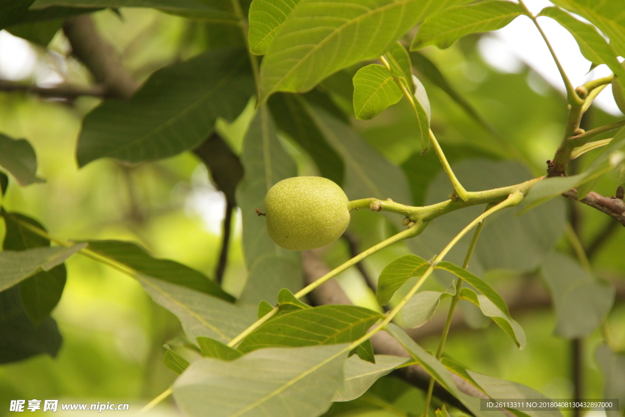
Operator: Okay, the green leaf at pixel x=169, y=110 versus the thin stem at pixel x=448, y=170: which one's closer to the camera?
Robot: the thin stem
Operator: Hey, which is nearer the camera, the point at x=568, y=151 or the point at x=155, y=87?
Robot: the point at x=568, y=151
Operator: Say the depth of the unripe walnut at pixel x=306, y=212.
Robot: 36.1 centimeters
